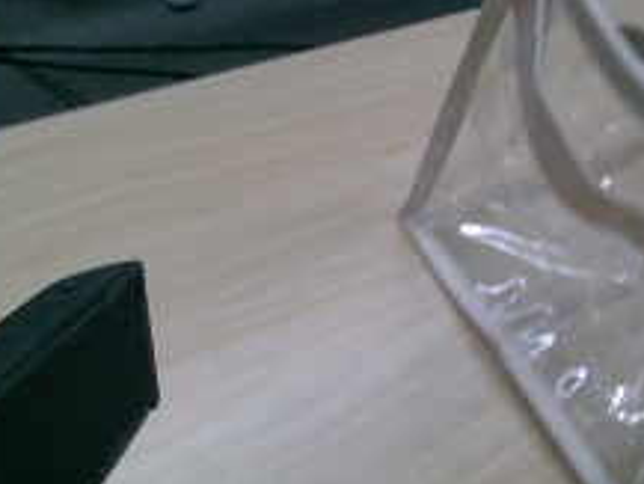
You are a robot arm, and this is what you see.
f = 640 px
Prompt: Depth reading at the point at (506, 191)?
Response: Estimated at 36.2 centimetres.

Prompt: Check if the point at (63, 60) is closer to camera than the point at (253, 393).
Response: no

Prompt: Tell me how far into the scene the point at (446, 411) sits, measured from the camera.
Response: The point at (446, 411) sits about 28.0 centimetres away.

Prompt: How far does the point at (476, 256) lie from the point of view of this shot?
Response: Somewhere near 33.0 centimetres.

